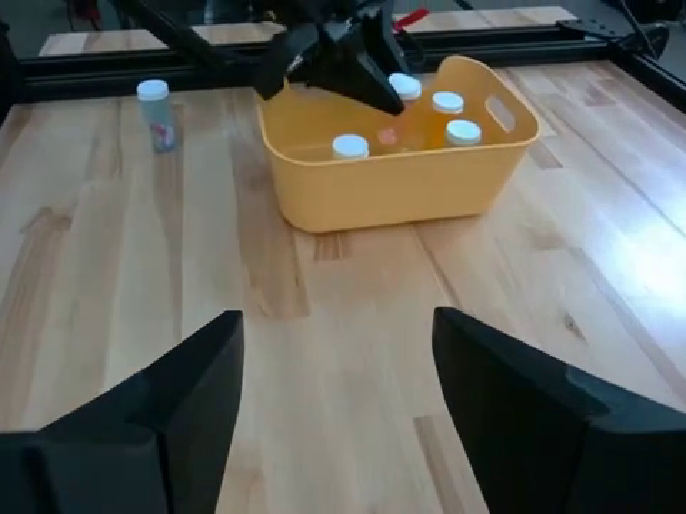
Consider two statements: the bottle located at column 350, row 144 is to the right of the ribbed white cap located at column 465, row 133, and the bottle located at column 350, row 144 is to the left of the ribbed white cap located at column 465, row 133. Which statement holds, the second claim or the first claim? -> the second claim
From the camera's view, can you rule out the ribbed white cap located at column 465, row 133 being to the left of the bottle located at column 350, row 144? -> yes
